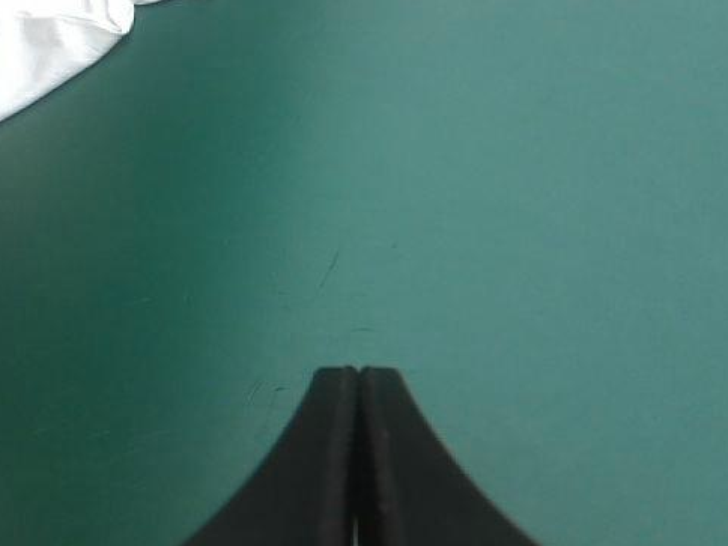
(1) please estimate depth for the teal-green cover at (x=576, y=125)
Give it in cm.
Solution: Somewhere near 47.8 centimetres.
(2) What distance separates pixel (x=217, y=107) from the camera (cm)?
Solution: Roughly 48.5 centimetres.
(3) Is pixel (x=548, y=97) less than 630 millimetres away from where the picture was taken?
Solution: Yes.
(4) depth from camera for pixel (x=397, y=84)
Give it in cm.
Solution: I'd say 49.1 centimetres.
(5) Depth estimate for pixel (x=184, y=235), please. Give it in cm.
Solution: The camera is 44.8 centimetres from pixel (x=184, y=235).
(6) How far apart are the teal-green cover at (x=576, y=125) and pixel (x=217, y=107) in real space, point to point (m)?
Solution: Straight line: 0.235 metres.
